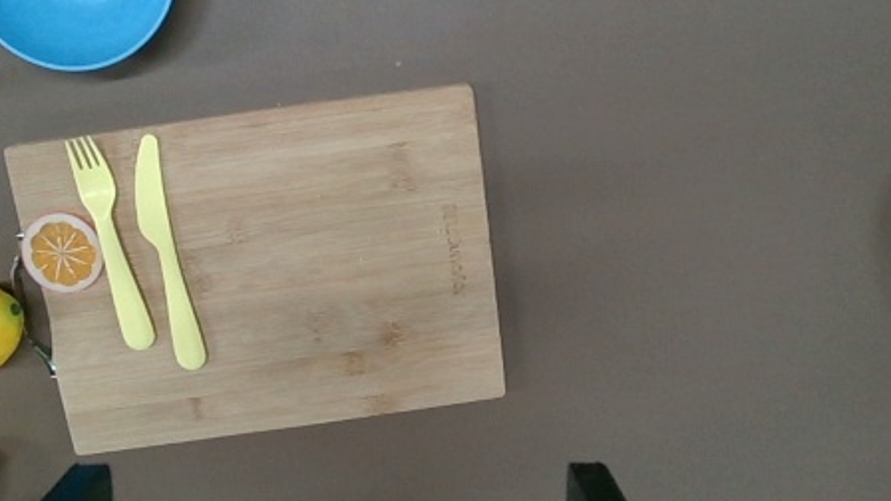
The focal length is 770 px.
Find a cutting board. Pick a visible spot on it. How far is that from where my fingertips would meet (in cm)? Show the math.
Where the fingertips would meet: at (341, 480), depth: about 16.4 cm
Cutting board: at (329, 219), depth: about 55.2 cm
Forward = object depth - fingertip depth = 55.2 - 16.4 = 38.8 cm
Right of the fingertips: about -3.3 cm
Down from the fingertips: about -4.1 cm
Straight-line distance = sqrt(forward^2 + right^2 + down^2) = sqrt(38.8^2 + (-3.3)^2 + (-4.1)^2) = 39.2 cm
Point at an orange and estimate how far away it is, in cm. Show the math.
Location: (58, 245)
Edges: (22, 252), (100, 252)
Span in the image = 100 - 22 = 78 px
Actual span: about 5.5 cm
Depth = focal length * actual span / span in the image = 770 * 5.5 / 78 = 54.3 cm
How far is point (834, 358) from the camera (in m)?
0.604
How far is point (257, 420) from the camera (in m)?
0.580
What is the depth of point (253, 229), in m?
0.551
